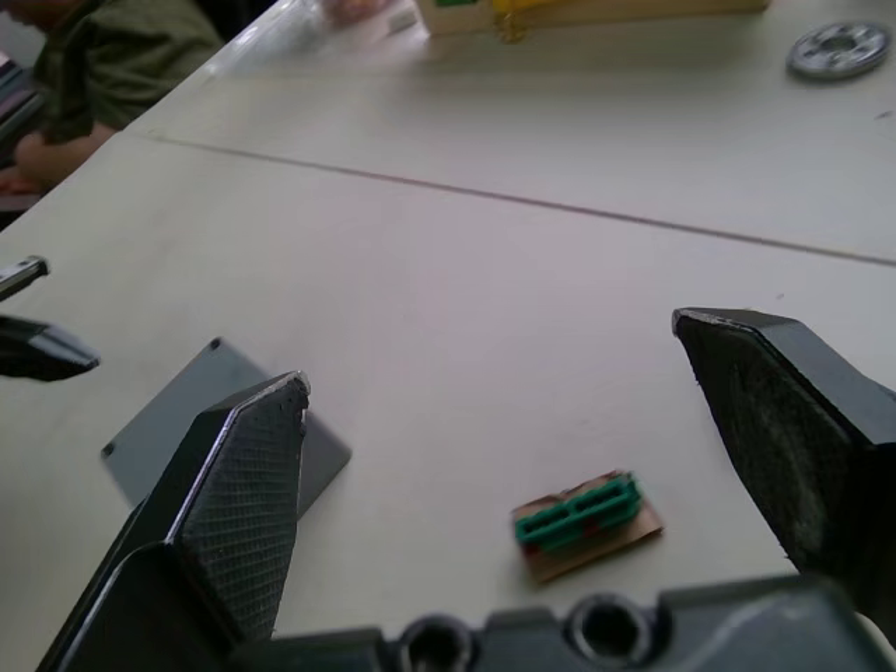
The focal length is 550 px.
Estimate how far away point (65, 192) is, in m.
0.578
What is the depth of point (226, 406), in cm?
7.9
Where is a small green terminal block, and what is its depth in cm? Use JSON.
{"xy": [611, 504], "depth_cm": 18.4}
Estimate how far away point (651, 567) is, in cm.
18.1
